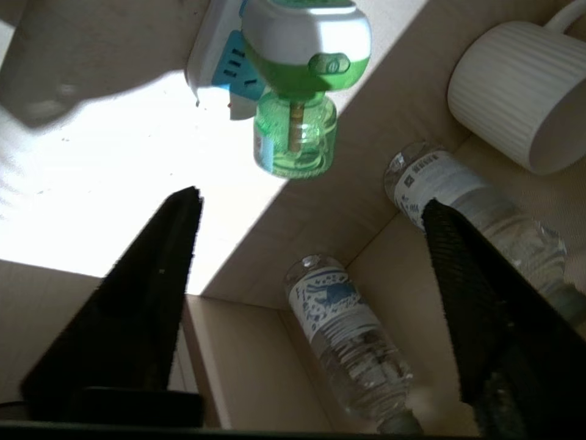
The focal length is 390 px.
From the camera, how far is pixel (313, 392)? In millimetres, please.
384 millimetres

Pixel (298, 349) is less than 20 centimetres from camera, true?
nope

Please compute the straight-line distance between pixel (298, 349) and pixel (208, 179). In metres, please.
0.215 metres

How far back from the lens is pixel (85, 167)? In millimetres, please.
275 millimetres

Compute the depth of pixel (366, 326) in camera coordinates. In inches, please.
13.6 inches

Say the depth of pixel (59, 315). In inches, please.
49.2 inches

